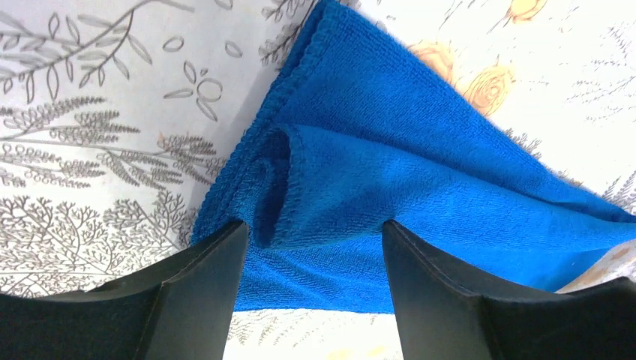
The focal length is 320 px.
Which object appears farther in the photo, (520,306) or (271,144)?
(271,144)

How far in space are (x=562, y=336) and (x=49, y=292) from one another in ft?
0.60

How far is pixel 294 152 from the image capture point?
12.0cm

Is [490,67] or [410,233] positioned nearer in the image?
[410,233]

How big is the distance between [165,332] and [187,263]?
0.02 metres

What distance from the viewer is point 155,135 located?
0.375 feet

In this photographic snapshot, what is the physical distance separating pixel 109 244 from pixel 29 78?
2.78 inches

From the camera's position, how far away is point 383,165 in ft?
0.46

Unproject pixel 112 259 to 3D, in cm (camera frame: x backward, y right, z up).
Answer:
(-14.1, -9.1, -3.4)

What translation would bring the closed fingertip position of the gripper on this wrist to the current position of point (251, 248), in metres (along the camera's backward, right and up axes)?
(-0.005, -0.030, -0.012)

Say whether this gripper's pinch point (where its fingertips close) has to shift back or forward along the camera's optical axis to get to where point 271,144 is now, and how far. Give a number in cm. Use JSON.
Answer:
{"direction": "back", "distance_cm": 2.3}

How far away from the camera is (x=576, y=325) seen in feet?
0.14

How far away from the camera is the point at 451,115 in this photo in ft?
0.49

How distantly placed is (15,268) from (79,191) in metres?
0.05

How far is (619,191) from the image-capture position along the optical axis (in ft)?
0.86

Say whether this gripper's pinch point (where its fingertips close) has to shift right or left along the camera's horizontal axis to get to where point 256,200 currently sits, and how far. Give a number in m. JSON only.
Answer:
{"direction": "left", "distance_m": 0.024}

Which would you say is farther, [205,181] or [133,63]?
[205,181]

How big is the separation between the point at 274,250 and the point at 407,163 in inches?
2.98

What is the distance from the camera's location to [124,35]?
0.308 feet

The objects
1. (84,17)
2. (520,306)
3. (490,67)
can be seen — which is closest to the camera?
(520,306)

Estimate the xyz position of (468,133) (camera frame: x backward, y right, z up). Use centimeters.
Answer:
(-16.1, 7.4, 2.4)

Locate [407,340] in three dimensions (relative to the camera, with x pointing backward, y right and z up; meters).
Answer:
(-0.108, 0.030, -0.053)

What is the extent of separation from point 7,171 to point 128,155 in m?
0.04

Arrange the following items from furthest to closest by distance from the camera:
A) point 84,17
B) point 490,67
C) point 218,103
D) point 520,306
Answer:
1. point 490,67
2. point 218,103
3. point 84,17
4. point 520,306

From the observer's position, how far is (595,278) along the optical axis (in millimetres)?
353

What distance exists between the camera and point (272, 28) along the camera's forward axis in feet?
0.35

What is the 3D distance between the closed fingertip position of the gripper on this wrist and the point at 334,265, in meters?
0.04
